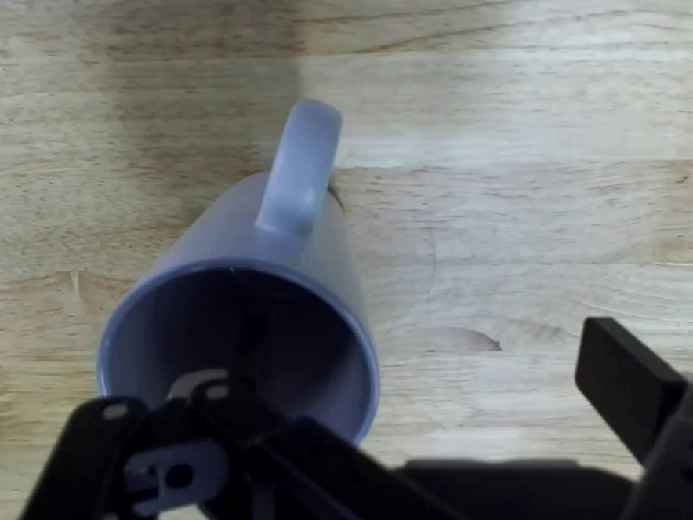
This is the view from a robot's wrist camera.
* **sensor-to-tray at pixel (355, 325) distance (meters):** no tray in this image
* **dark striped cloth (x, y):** not in view
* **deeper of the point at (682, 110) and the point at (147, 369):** point at (682, 110)
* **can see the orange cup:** no
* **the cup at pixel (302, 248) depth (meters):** 0.17
